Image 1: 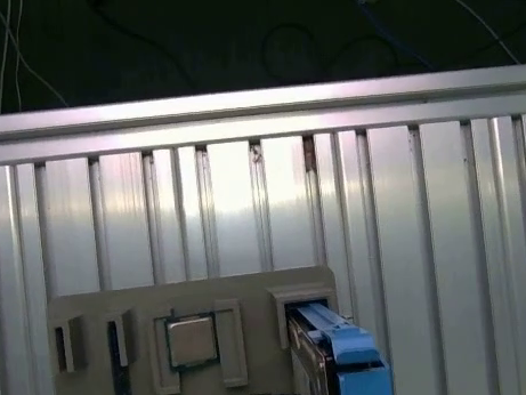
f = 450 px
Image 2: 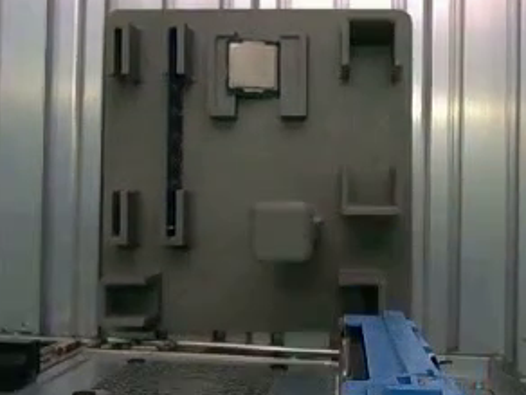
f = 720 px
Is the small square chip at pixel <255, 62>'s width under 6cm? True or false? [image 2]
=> True
